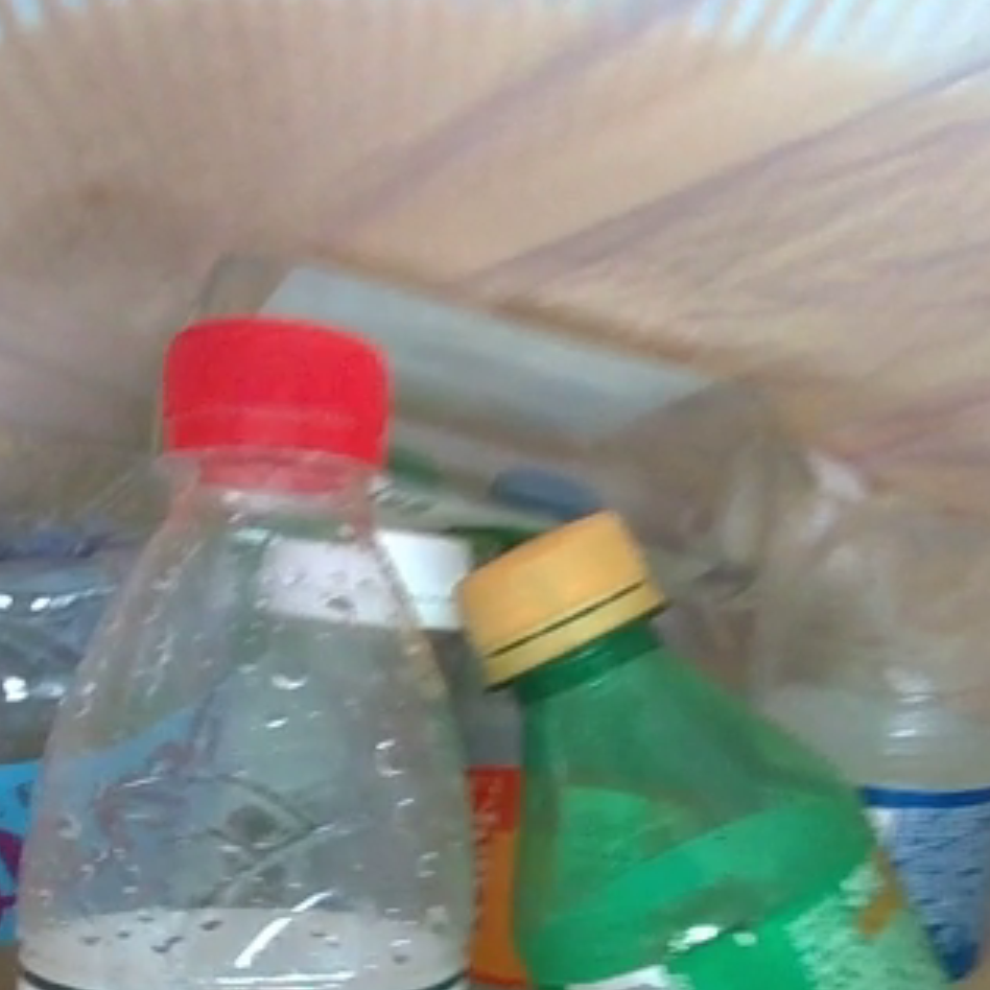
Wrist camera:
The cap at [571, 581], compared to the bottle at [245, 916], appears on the right side in the image.
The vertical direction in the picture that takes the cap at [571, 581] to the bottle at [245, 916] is down.
